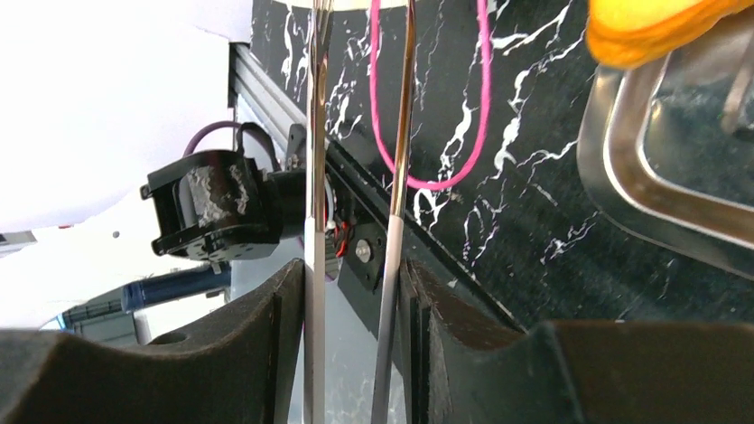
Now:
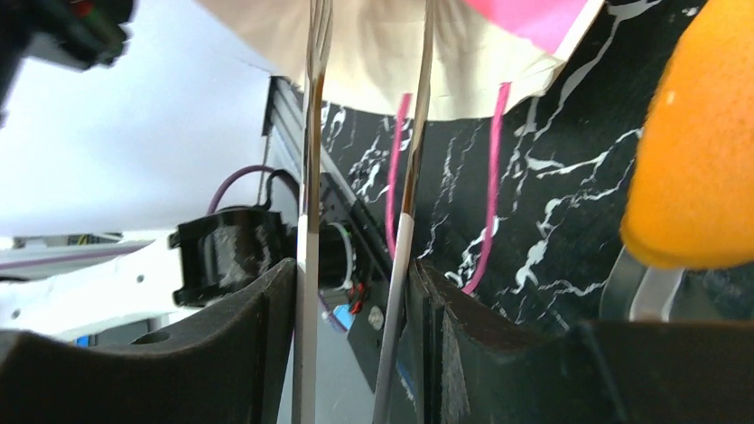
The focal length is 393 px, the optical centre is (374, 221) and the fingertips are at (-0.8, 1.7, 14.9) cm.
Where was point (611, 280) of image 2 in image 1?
[583, 133]
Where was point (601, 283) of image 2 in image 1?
[575, 140]
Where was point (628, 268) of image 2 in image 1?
[597, 110]
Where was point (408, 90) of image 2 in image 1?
out of view
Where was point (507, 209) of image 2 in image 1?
[478, 97]
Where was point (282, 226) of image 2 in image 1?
[257, 171]
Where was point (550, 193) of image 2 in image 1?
[517, 67]
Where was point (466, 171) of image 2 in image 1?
[434, 73]
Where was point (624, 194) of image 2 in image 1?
[588, 43]
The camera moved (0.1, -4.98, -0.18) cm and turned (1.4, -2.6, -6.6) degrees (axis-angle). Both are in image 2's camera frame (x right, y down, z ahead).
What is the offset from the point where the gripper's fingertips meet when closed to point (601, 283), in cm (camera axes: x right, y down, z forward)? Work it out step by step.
In image 1: (575, 140)
Lens distortion: small
Corrected for the turn = (575, 140) rotated by (-1.4, 2.6, 6.6) degrees = (605, 173)
Shift in y = 173 − 283 = -110 px
Pixels from centre = 173 − 221 = -48 px
Depth = (focal length × move down − pixels from centre × move ahead) ÷ shift = (393 × (-4.98) − (-48) × (-0.18)) ÷ (-110) = (-1957.14 − 8.64) ÷ (-110) = -1965.78 ÷ (-110) = 17.9 cm
Right of the camera ≈ 10.5 cm
Down from the camera ≈ 2.9 cm
Offset = (right, down, depth) − fingertips = (10.5, 2.9, 17.9) − (-0.8, 1.7, 14.9) = (11.3, 1.2, 3.0) cm
Between the fingers? no
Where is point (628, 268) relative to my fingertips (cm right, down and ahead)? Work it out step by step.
In image 1: (597, 110)
Lens distortion: small
Corrected for the turn = (597, 110) rotated by (-1.4, 2.6, 6.6) degrees = (631, 145)
Shift in y = 145 − 268 = -123 px
Pixels from centre = 145 − 221 = -76 px
Depth = (focal length × move down − pixels from centre × move ahead) ÷ shift = (393 × (-4.98) − (-76) × (-0.18)) ÷ (-123) = (-1957.14 − 13.68) ÷ (-123) = -1970.82 ÷ (-123) = 16.0 cm
Right of the camera ≈ 10.5 cm
Down from the camera ≈ 1.9 cm
Offset = (right, down, depth) − fingertips = (10.5, 1.9, 16.0) − (-0.8, 1.7, 14.9) = (11.3, 0.2, 1.1) cm
Between the fingers? no
